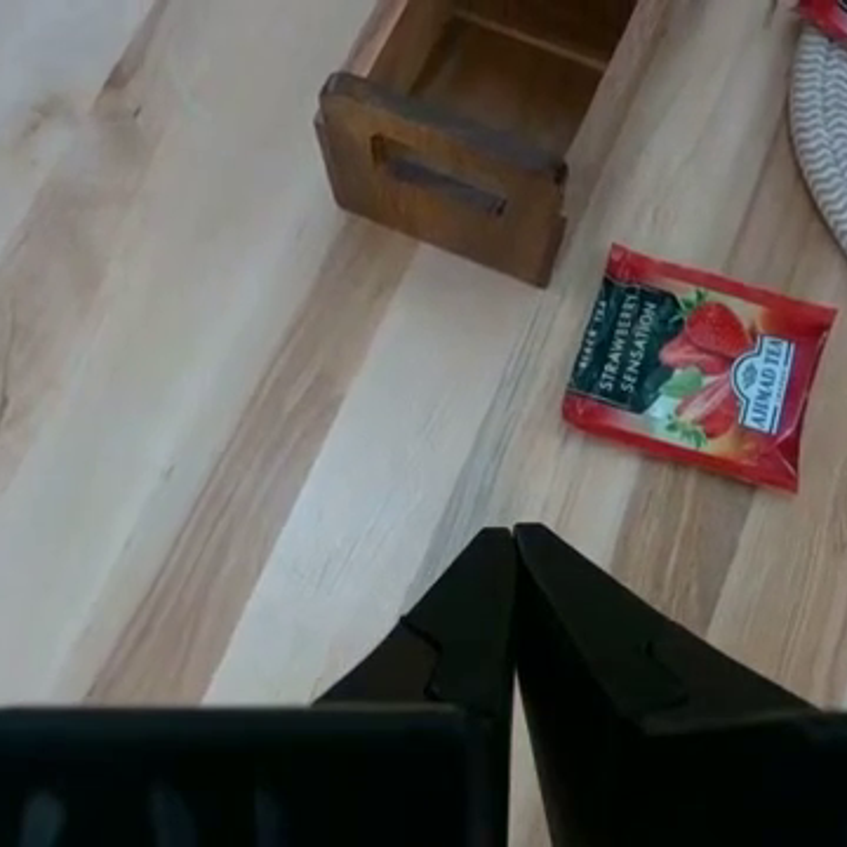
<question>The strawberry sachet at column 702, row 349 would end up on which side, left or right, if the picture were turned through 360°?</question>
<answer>right</answer>
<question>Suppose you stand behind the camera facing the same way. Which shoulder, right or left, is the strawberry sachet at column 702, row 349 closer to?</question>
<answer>right</answer>
